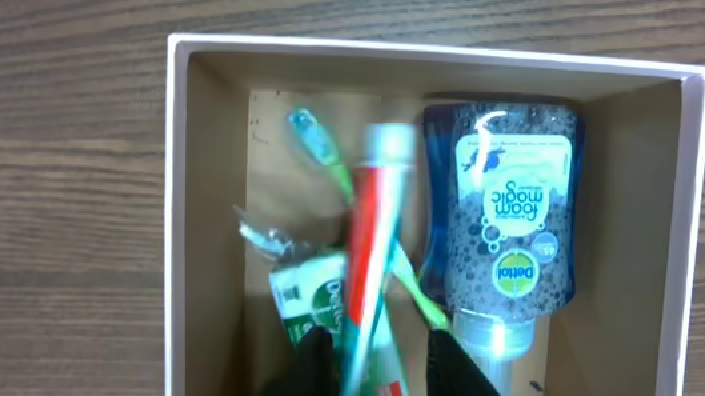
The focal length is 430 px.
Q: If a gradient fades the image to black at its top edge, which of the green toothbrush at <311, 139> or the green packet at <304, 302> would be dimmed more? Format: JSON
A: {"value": "the green toothbrush"}
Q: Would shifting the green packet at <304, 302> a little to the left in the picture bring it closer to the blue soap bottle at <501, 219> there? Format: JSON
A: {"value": "no"}
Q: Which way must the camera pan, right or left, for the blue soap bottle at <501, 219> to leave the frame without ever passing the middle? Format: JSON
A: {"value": "left"}
